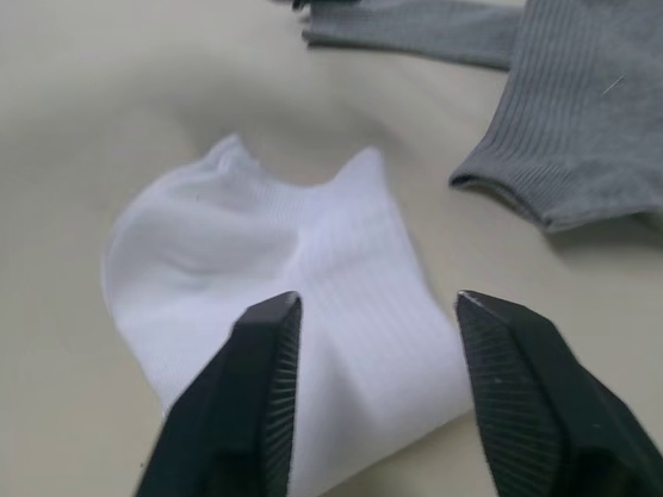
(1) Find the depth of the surface at x=402, y=429.
Solution: 4.5 in
(2) Could you estimate how far the surface at x=410, y=287 is from the camera?
Solution: 5.9 in
(3) From this vantage point, how far off is the surface at x=469, y=70?
Solution: 11.4 in
(4) How far does the surface at x=268, y=211 lie from the point of view of this shot?
Solution: 7.4 in
(5) Which object, the surface at x=329, y=223 or the surface at x=419, y=107, has more distance to the camera?
Solution: the surface at x=419, y=107
(6) What's the length of the vector from the surface at x=252, y=178 to the surface at x=329, y=223?
Solution: 1.7 in
